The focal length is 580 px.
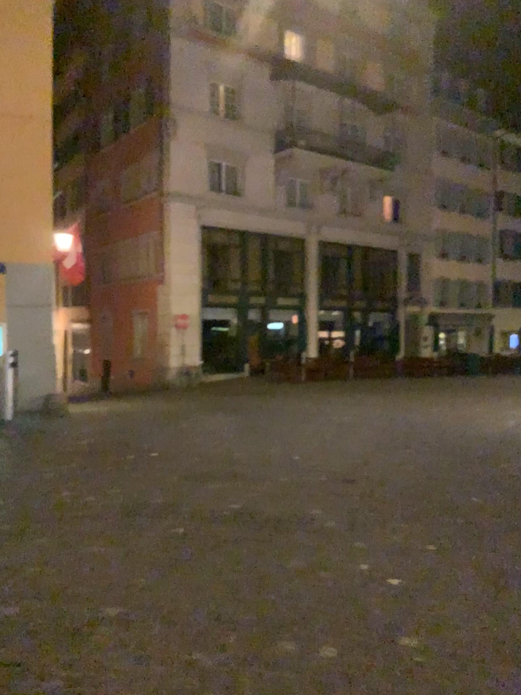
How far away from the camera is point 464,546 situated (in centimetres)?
420

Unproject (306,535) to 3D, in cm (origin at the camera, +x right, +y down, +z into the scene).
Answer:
(35, 146, 439)

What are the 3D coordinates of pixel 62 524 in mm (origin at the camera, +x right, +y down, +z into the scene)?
(-1554, 1451, 4609)

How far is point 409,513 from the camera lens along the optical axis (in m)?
4.82

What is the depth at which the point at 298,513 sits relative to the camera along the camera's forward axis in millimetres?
4832

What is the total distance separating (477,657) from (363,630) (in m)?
0.56

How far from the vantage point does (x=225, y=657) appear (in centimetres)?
281

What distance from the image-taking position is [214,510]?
193 inches

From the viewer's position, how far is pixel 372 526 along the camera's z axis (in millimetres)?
4555

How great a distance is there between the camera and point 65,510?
16.1 ft

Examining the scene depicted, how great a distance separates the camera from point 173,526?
4.54m

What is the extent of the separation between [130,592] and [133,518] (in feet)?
4.18

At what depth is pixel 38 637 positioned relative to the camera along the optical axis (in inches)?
117

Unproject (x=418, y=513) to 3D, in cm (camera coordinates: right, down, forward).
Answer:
(131, 143, 482)

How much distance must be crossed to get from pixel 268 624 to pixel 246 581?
51 centimetres
